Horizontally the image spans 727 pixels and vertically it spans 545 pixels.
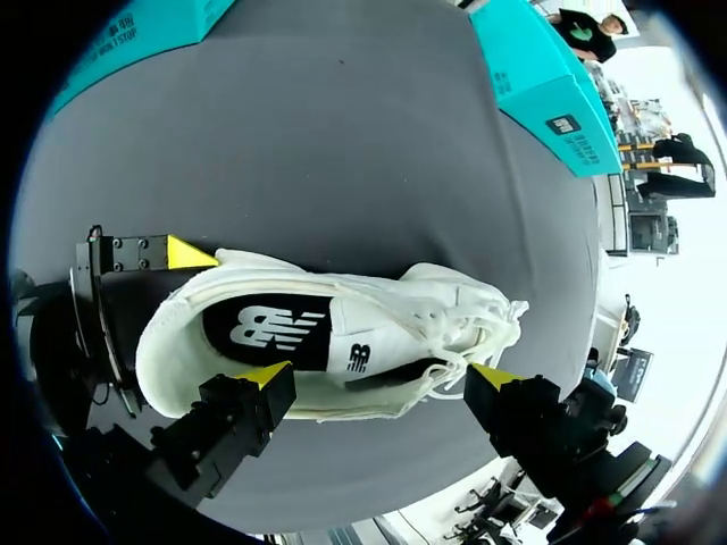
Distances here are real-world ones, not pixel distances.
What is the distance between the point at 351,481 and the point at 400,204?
326 millimetres

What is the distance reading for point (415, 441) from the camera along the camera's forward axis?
250 mm

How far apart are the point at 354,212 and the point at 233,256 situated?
4.02 inches

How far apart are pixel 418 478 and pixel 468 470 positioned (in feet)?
0.47

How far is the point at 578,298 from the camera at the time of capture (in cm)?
44.4

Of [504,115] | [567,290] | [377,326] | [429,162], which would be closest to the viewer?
[377,326]

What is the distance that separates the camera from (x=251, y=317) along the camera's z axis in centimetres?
12.7

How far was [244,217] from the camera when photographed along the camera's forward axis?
0.15 metres

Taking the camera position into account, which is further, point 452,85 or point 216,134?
point 452,85

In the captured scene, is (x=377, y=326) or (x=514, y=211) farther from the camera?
(x=514, y=211)

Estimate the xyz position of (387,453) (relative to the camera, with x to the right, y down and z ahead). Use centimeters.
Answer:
(0.8, 21.2, 23.4)

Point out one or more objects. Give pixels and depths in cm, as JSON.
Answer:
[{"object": "dark insole", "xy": [273, 328], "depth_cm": 13.5}]

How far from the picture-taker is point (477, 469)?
1.128 feet

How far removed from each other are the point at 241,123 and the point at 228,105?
0.088 feet

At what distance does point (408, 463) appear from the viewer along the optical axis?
25.2cm

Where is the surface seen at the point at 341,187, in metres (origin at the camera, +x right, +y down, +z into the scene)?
(-0.033, -0.075, 0.183)

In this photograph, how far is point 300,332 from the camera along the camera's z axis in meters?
0.14

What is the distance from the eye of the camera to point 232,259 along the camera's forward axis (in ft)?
0.47
